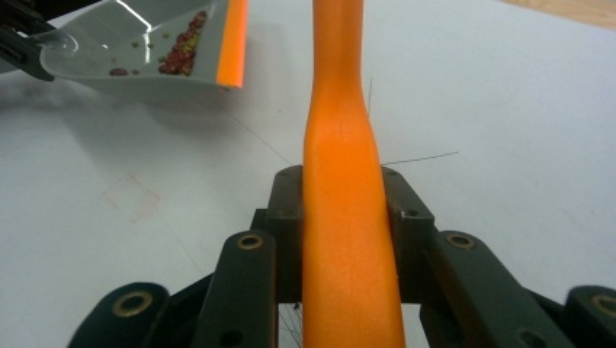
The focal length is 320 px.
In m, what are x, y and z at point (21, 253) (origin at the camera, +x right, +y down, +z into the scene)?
(-0.192, 0.053, 0.210)

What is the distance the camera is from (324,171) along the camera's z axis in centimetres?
9.1

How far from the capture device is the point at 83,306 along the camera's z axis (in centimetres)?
18.3

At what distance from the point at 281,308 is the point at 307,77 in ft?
0.668

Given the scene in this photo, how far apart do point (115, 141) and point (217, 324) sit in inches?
10.66

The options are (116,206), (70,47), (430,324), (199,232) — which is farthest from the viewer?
(70,47)

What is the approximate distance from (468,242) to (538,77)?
25.9cm

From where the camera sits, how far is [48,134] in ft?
0.934

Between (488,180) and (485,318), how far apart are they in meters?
0.179

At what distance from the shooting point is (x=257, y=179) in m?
0.226

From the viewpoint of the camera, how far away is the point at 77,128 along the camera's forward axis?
0.285 metres

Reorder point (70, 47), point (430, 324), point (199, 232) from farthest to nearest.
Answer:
point (70, 47) > point (199, 232) > point (430, 324)

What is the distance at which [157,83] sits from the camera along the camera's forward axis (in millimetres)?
213

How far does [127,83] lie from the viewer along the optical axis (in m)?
0.215

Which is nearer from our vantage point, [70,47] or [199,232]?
[199,232]

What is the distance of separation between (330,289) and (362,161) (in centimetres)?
3.8

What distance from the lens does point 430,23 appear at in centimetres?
32.4

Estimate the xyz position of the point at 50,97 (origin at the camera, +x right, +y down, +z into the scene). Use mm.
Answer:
(-262, -77, 319)

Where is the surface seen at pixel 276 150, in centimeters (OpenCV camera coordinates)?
(-2.3, -1.8, 24.1)

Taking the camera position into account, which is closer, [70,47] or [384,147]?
[384,147]

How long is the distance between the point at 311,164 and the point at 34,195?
259 mm

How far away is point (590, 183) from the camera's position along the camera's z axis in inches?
7.62

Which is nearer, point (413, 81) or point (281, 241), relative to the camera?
point (281, 241)
